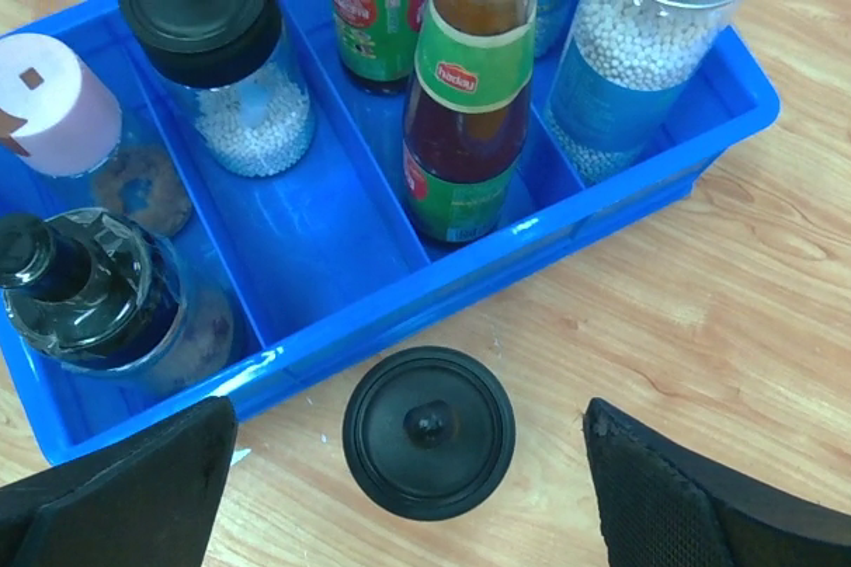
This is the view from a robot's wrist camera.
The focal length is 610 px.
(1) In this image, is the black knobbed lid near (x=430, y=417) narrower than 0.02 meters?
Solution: no
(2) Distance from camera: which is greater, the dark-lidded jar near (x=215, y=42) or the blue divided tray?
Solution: blue divided tray
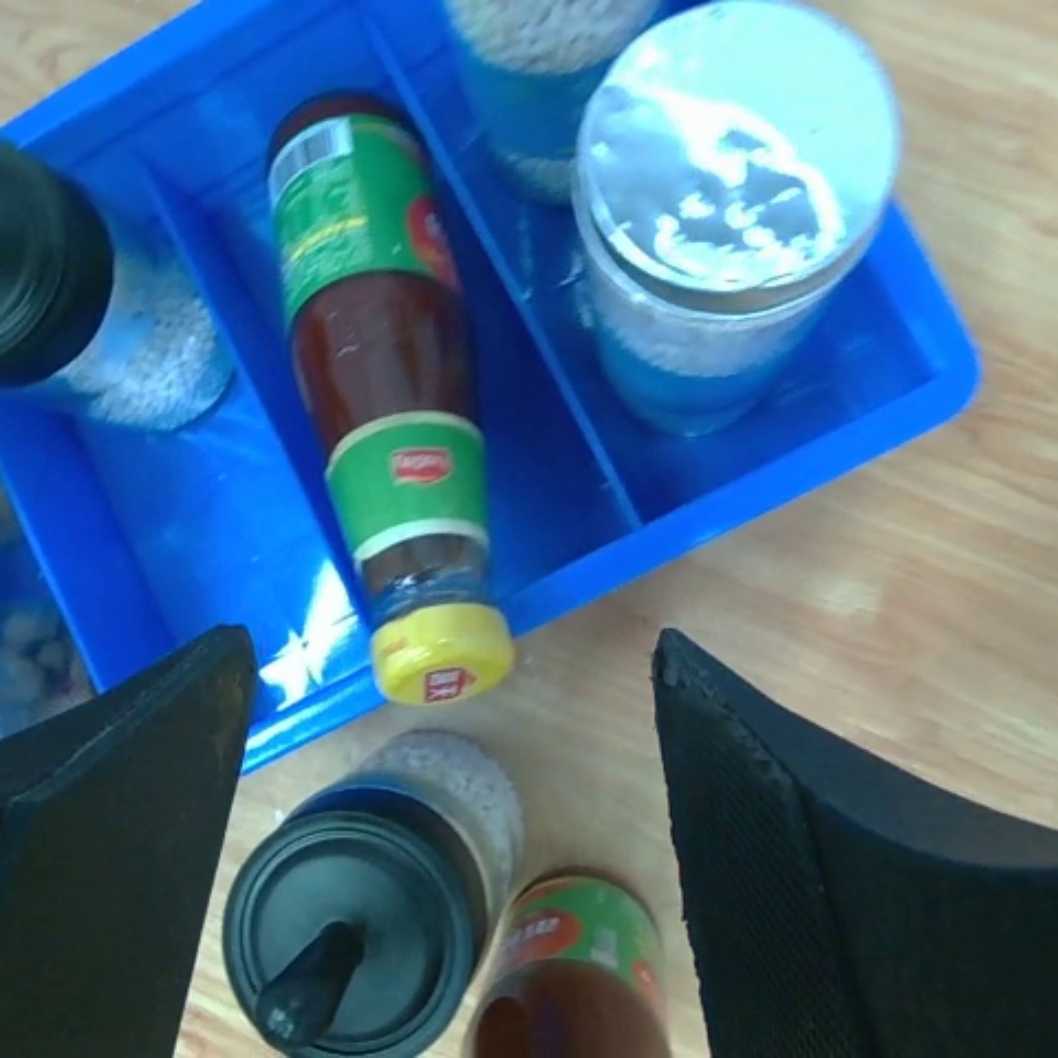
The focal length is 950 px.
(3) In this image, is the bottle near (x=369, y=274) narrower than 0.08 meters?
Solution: yes
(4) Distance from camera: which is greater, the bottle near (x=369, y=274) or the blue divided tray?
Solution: blue divided tray
